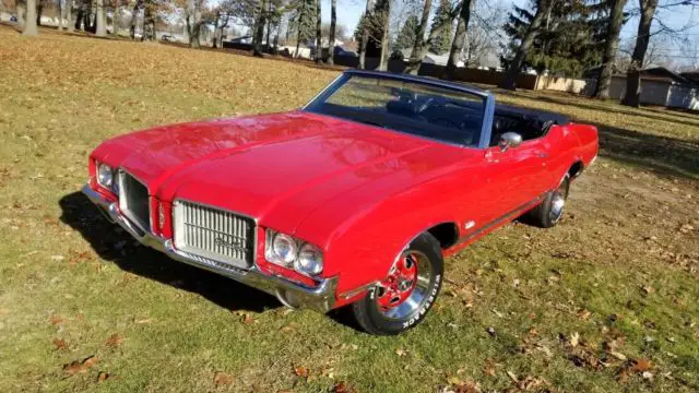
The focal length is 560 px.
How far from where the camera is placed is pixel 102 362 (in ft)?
9.78

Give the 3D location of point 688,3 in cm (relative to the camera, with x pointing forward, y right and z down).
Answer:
(2481, 1504, -855)

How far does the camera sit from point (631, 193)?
7.94 meters

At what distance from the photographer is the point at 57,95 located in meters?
9.59

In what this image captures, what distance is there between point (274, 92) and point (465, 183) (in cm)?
1049

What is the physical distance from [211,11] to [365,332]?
234 ft

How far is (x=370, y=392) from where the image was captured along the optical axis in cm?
298

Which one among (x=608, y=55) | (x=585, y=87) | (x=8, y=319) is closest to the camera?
(x=8, y=319)

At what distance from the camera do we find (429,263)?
352cm

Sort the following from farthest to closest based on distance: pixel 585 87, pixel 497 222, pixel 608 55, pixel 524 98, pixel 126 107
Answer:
1. pixel 585 87
2. pixel 608 55
3. pixel 524 98
4. pixel 126 107
5. pixel 497 222

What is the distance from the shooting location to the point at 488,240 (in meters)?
5.38

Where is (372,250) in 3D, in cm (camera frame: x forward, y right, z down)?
(296, 12, 29)

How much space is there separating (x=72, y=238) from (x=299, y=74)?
15.3 meters

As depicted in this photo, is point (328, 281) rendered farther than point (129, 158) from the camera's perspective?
No

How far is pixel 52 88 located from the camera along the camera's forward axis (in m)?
10.0

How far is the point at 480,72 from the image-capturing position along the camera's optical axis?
1460 inches

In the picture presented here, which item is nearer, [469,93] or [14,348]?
[14,348]

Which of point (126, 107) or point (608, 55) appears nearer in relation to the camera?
point (126, 107)

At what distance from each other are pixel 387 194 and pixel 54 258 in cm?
261

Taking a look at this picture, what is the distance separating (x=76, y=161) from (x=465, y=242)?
15.5 ft

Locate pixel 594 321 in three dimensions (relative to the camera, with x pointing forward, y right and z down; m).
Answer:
(4.04, 1.77, 0.90)

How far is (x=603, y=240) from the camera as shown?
5.81m

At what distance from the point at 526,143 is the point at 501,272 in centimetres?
111
